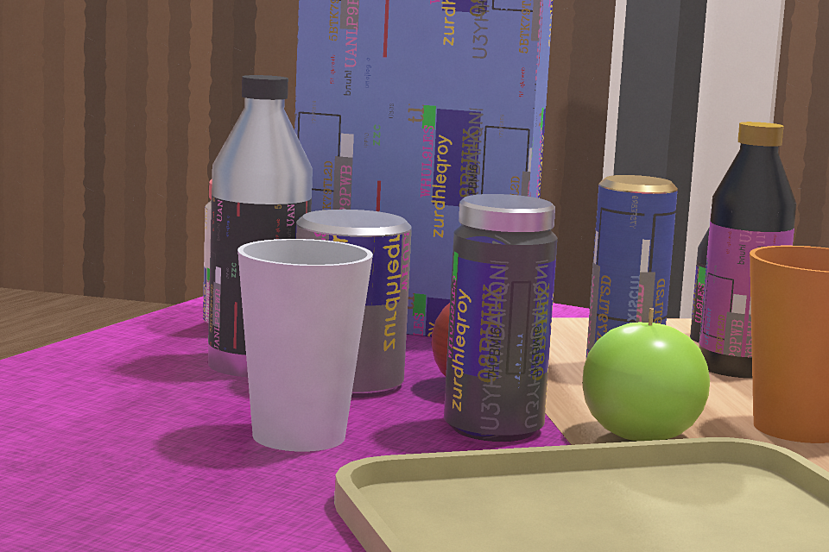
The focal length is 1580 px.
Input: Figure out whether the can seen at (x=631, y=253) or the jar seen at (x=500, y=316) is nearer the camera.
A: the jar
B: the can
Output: A: the jar
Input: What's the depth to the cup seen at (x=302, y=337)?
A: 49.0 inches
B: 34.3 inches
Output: B: 34.3 inches
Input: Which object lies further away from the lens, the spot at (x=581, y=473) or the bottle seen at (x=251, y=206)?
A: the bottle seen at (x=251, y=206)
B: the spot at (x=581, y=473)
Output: A: the bottle seen at (x=251, y=206)
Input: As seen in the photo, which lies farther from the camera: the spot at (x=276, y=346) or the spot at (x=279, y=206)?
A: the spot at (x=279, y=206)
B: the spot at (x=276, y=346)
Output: A: the spot at (x=279, y=206)
